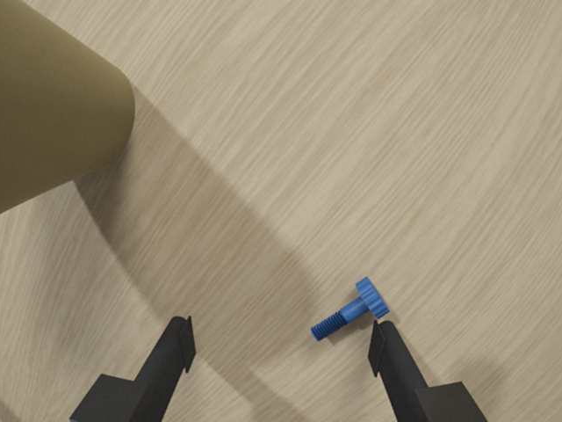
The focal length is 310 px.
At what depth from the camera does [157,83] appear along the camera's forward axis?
4.78 inches

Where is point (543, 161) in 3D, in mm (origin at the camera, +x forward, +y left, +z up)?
(120, -138, 26)

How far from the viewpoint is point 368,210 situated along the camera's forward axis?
5.10 inches

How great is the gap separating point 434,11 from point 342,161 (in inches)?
3.35

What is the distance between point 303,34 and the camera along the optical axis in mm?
115

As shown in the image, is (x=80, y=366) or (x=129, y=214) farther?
(x=80, y=366)

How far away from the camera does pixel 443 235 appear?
130 millimetres

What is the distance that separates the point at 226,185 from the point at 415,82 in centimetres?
9.4

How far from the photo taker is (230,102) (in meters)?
0.123

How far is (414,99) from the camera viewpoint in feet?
0.390

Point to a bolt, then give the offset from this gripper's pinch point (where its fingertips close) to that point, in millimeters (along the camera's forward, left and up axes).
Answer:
[353, 310], offset (-10, -31, 18)

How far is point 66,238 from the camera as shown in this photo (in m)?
0.139

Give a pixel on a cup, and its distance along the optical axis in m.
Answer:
(19,112), 0.051 m

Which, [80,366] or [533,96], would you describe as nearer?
[533,96]

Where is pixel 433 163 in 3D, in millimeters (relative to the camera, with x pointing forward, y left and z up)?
(124, -67, 21)

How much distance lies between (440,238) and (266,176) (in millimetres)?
85

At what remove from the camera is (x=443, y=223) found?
129mm

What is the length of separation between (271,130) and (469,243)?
108 mm
